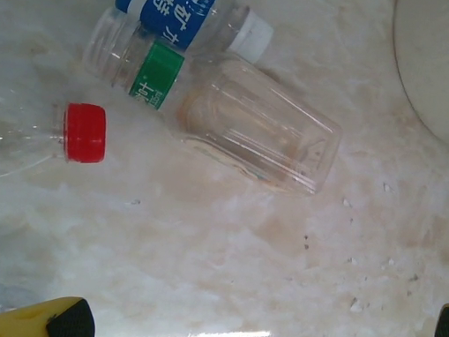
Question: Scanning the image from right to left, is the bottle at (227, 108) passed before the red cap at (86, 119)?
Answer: yes

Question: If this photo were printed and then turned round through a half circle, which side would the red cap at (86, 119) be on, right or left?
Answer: right

